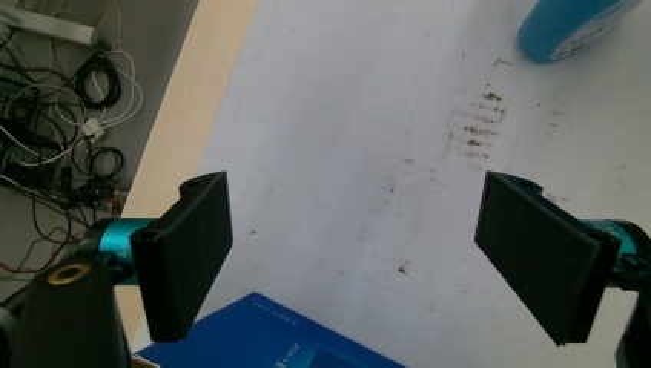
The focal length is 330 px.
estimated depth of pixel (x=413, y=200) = 313 millimetres
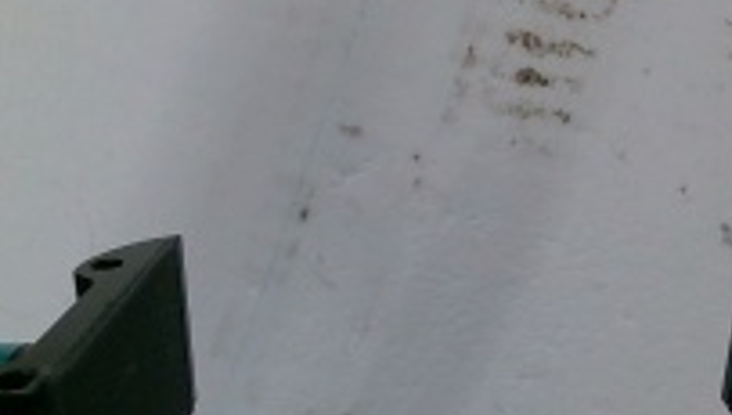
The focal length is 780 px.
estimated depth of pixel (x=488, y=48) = 255 millimetres
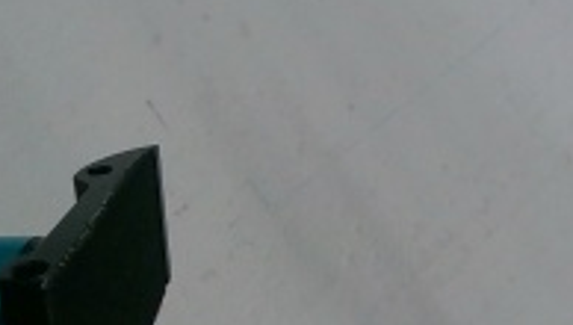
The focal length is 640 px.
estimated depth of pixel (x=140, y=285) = 91 millimetres
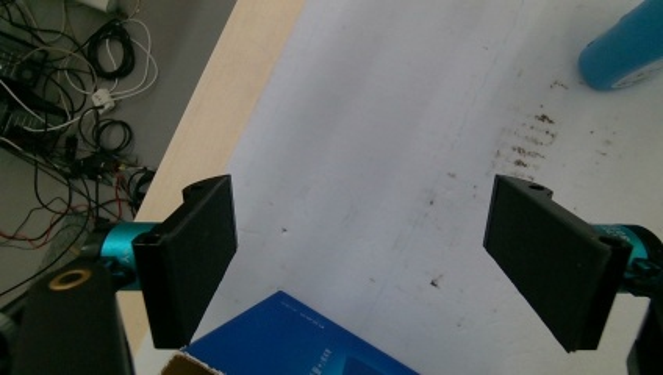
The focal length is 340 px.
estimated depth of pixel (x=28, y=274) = 1207 millimetres
